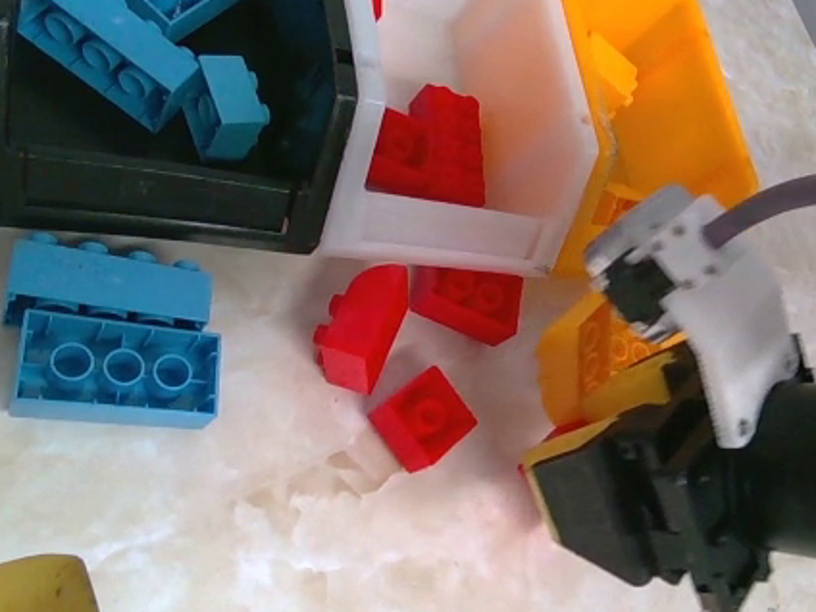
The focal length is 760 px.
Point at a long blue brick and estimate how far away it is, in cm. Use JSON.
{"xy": [79, 24], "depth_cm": 28.5}
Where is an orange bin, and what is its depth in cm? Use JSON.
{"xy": [653, 76], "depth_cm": 46.8}
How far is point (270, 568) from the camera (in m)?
0.280
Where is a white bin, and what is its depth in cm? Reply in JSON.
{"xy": [472, 20], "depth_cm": 42.1}
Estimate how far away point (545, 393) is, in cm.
35.8
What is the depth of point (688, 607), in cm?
38.3
